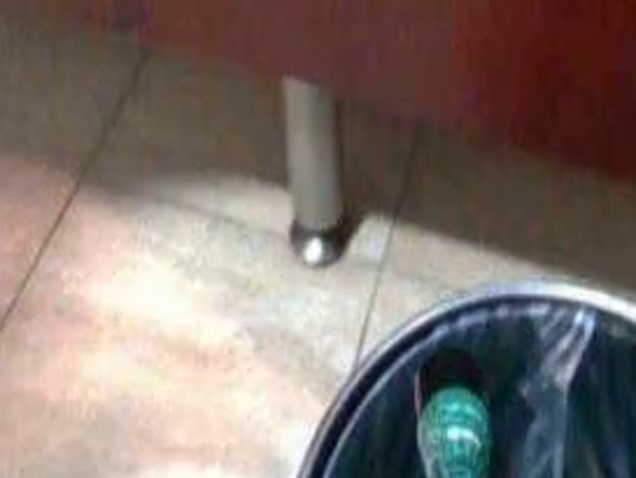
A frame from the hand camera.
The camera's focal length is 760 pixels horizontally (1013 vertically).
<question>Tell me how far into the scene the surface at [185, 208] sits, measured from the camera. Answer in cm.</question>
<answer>The surface at [185, 208] sits 76.6cm from the camera.</answer>
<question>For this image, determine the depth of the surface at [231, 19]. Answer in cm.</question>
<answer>From the lens, the surface at [231, 19] is about 54.3cm away.</answer>
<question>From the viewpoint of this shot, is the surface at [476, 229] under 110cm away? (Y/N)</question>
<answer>Y</answer>
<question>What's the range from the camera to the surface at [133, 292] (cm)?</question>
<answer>In this image, the depth of the surface at [133, 292] is roughly 72.5cm.</answer>
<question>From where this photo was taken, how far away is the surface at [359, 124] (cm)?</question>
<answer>From where the picture was taken, the surface at [359, 124] is about 80.2cm away.</answer>
